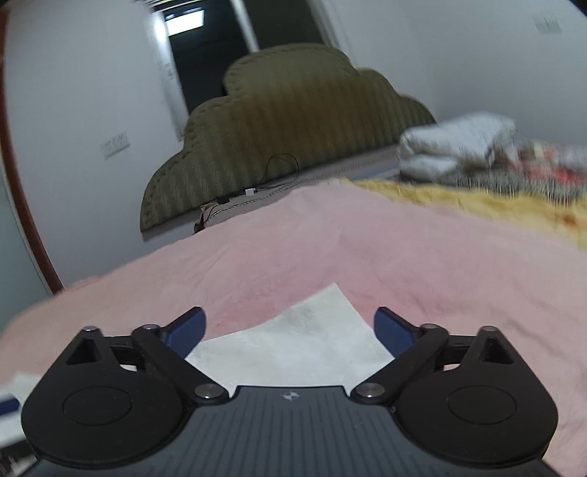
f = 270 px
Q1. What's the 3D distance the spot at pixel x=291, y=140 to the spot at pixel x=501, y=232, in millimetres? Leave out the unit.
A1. 1303

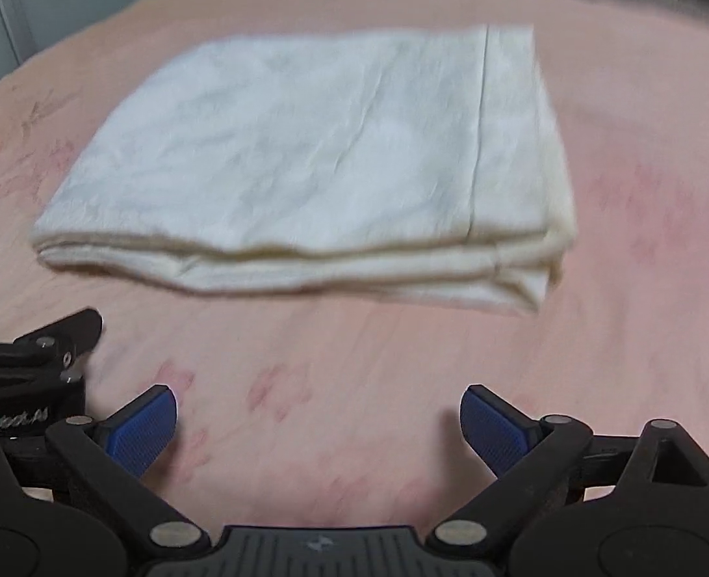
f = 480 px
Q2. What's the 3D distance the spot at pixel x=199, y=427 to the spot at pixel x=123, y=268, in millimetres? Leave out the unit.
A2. 103

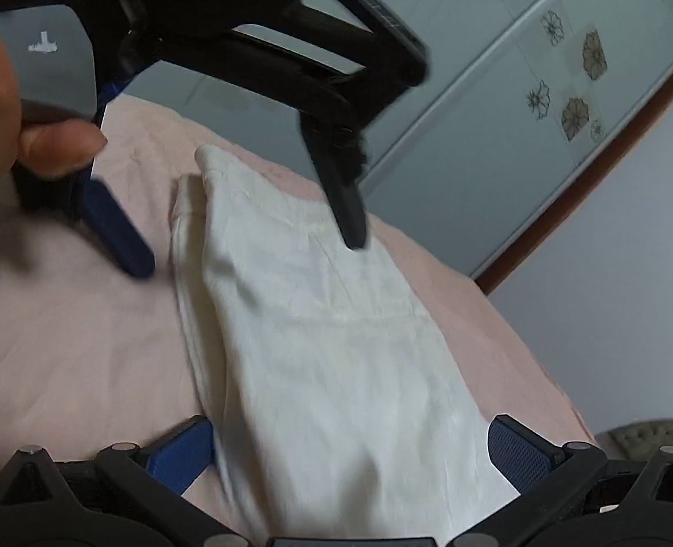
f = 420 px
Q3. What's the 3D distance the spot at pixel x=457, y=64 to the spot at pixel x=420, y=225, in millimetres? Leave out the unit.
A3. 500

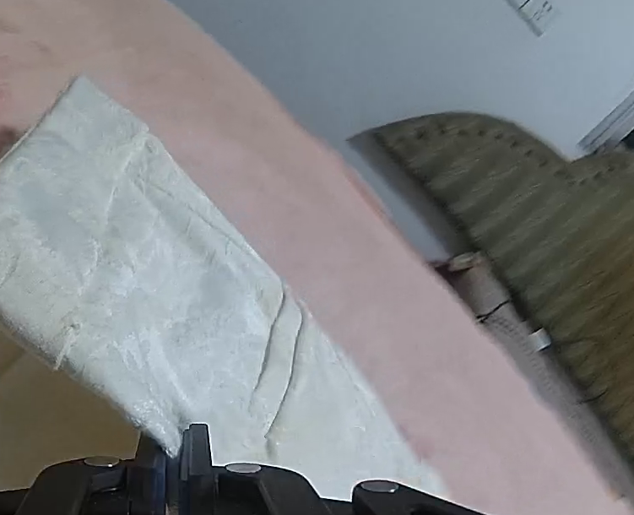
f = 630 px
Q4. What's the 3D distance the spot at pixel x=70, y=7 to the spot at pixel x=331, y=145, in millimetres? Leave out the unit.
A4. 1132

